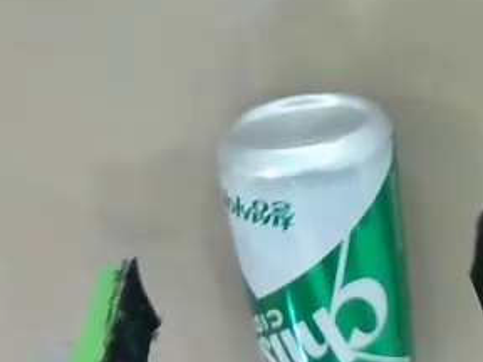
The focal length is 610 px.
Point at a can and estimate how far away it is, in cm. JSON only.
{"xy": [307, 161], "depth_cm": 15.5}
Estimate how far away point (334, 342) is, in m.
0.17
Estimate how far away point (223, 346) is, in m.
0.23
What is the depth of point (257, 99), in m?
0.20
